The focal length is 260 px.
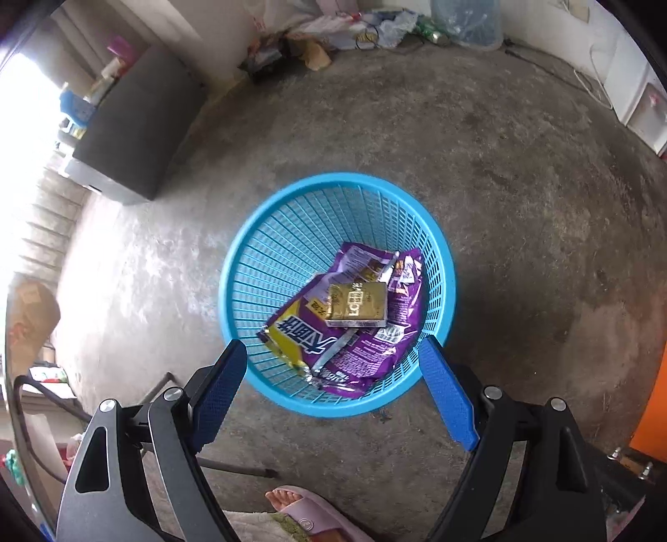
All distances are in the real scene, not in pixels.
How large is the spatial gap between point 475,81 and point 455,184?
396 millimetres

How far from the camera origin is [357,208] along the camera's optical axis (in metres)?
0.30

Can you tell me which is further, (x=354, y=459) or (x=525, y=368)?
(x=354, y=459)

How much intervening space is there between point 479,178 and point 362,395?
447mm

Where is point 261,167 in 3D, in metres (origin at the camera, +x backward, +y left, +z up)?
(-0.604, 0.181, 0.278)

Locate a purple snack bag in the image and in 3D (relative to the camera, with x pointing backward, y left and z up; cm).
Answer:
(367,355), at (-28.2, -4.1, -9.1)

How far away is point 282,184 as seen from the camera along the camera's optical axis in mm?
563

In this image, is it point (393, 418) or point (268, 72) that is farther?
point (268, 72)

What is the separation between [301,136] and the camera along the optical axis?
58.7 centimetres

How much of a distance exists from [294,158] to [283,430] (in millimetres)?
605

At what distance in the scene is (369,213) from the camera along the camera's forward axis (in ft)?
0.97

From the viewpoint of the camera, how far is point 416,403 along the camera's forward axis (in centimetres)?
37.4

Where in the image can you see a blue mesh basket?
(267, 267)

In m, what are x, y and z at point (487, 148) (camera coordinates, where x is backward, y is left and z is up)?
(-0.425, -0.332, 0.270)

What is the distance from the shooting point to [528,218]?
371mm

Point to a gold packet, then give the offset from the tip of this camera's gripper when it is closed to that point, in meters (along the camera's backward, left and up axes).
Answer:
[357,304], offset (-0.169, -0.028, 0.002)

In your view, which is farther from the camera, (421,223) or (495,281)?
(495,281)

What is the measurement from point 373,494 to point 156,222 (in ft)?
3.23

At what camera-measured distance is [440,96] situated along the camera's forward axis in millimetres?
489

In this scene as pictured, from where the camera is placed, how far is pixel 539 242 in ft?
1.17
